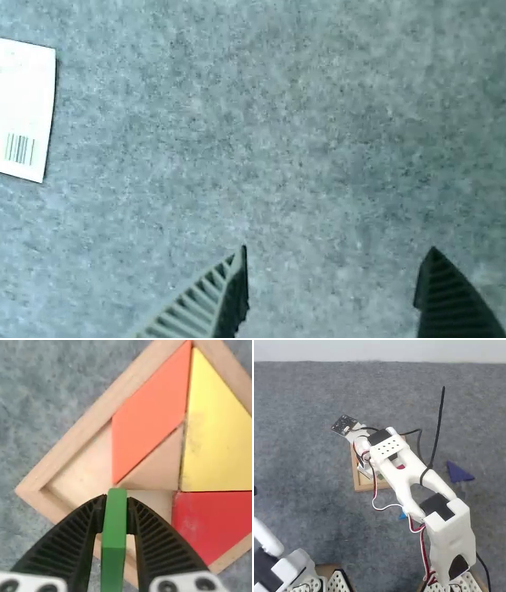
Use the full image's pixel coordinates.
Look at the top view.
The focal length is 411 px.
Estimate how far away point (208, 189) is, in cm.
18.4
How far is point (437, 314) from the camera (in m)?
0.098
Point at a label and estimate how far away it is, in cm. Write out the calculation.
Position in the image: (23, 109)
Edges: (28, 43), (28, 179)
Size in the image = 179 - 43 = 136 px
Physical size ≈ 6.4 cm
Distance = focal length * physical size / size in the image = 411 * 6.4 / 136 = 19.3 cm
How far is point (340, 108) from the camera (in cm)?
16.7
